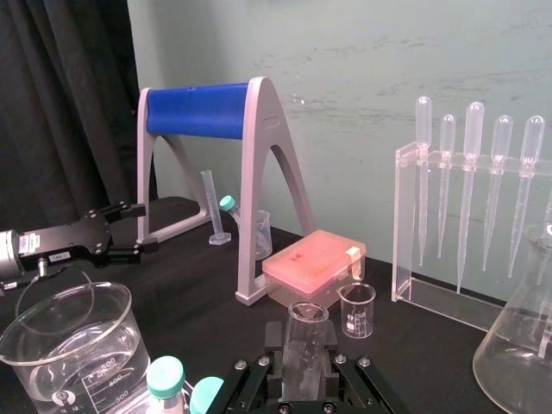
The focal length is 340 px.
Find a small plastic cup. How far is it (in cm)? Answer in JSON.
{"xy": [357, 297], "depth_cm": 38.4}
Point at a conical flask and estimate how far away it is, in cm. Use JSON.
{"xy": [512, 358], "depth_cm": 29.6}
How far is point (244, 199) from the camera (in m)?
0.42
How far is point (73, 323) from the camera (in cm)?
30.4
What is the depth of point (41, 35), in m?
0.86
